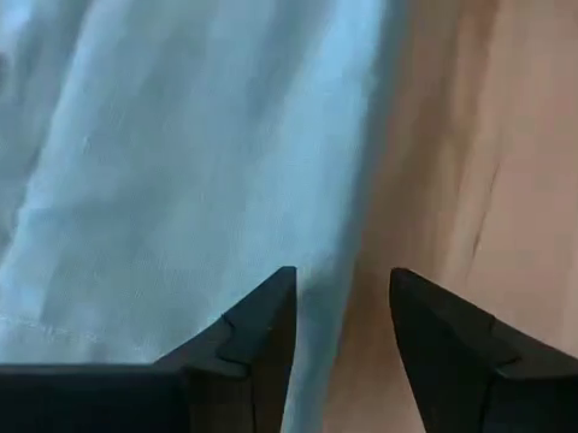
20 centimetres — is the spot at pixel [184, 170] closer than that to the camera?
A. Yes
B. No
-> A. Yes
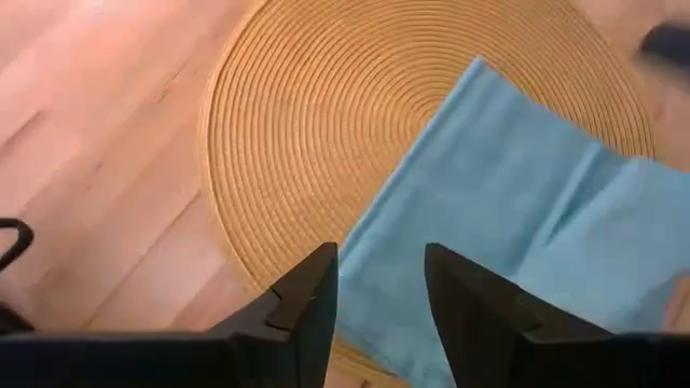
10 centimetres — is the spot at pixel [263, 329] closer than that to the camera?
A. Yes
B. No
-> A. Yes
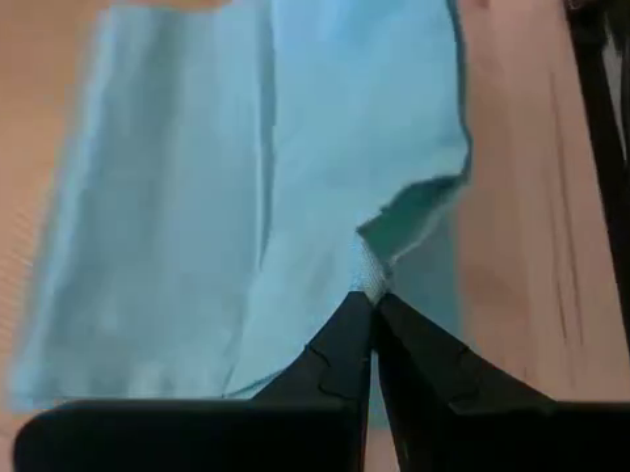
11 centimetres — is the spot at pixel [244, 110] closer than that to the camera?
A. Yes
B. No
-> B. No
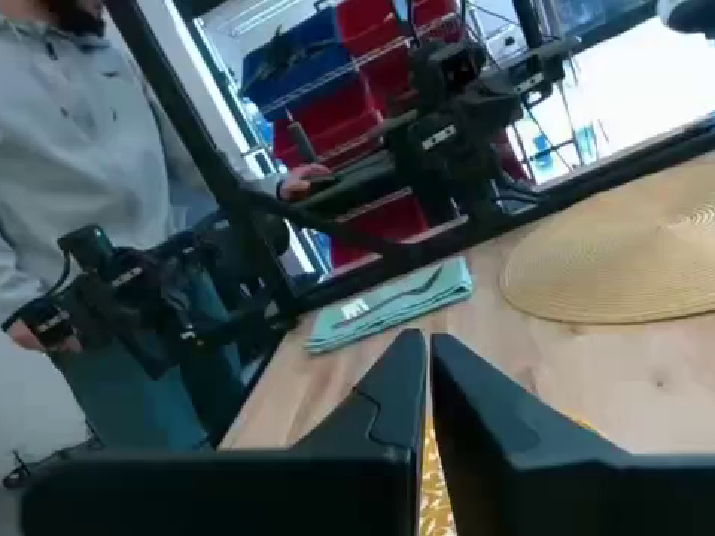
20 centimetres — is the spot at pixel [690, 271] closer than that to the camera?
A. Yes
B. No
-> B. No
